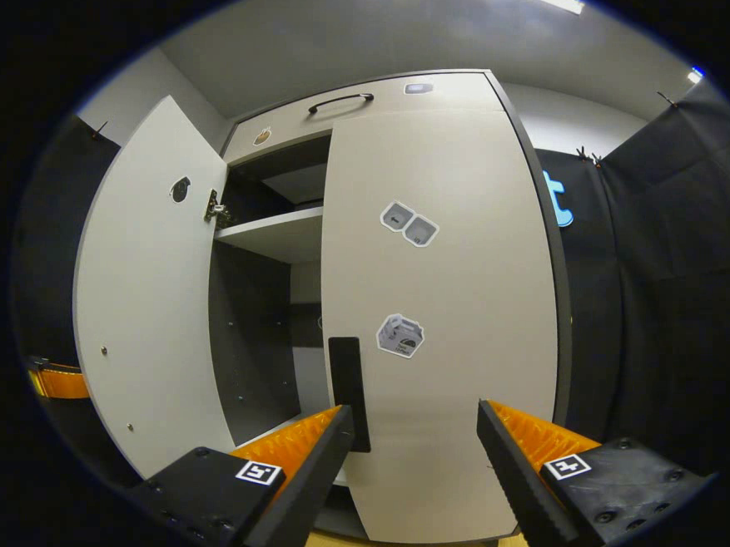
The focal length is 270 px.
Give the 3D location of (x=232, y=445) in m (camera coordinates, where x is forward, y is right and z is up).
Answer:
(0.325, -0.252, -0.328)

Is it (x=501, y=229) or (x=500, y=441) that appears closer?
(x=500, y=441)

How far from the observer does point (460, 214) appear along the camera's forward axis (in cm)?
25.8

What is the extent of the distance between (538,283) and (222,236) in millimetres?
478

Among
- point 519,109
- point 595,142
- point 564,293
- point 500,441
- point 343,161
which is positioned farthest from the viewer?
point 519,109

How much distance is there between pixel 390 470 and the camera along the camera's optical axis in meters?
0.22

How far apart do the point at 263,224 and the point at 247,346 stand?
0.871 feet

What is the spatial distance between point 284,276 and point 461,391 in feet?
1.71

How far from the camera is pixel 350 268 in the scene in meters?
0.28

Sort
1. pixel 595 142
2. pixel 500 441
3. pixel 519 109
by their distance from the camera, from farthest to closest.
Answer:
pixel 519 109 → pixel 595 142 → pixel 500 441

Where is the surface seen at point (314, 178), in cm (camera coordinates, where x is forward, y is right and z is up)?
(54.0, -11.7, 23.5)

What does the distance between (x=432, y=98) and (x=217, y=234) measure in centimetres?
44.1

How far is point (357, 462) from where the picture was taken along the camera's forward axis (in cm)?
23.5

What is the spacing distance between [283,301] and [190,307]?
0.29 meters

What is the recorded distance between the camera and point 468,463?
0.20 m

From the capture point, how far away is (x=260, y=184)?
1.770ft

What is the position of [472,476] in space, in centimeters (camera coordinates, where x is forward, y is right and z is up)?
(19.7, 11.0, -26.5)

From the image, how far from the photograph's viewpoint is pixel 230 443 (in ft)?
1.06

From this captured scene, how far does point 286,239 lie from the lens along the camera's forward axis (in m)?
0.48

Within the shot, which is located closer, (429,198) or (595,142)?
(429,198)

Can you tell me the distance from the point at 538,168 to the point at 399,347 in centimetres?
28.9

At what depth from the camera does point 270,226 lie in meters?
0.40

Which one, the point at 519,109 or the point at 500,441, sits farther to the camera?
the point at 519,109
